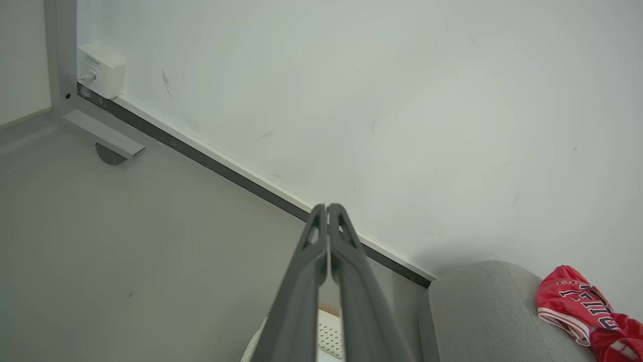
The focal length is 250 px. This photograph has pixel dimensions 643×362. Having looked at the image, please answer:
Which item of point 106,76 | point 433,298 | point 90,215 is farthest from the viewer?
point 433,298

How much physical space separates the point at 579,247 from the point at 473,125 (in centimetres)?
54.7

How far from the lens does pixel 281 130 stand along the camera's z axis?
0.609m

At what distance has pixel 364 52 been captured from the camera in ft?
1.587

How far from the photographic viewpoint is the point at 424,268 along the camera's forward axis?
0.832m

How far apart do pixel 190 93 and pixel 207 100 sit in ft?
0.145

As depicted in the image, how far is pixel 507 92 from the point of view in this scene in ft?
1.599

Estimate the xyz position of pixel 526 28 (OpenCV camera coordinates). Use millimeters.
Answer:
(374, -298, 422)

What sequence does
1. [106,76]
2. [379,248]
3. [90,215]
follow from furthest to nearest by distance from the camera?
[379,248]
[106,76]
[90,215]

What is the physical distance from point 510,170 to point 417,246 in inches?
13.23

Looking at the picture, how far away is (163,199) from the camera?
0.572m

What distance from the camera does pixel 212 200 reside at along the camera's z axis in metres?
0.645

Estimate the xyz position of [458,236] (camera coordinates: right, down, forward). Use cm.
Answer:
(41.4, 13.3, 72.8)

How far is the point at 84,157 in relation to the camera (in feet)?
1.740

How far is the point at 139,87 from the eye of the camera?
1.936 feet

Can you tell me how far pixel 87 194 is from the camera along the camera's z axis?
48.9cm

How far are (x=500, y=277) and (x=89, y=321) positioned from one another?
0.825 metres

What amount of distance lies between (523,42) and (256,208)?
0.707m

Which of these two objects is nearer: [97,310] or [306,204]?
[97,310]

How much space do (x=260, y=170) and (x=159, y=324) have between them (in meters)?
0.416

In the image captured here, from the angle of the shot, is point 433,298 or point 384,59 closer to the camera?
point 384,59

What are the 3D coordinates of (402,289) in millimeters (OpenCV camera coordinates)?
(269, 326, 808)

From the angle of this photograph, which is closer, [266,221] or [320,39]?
[320,39]
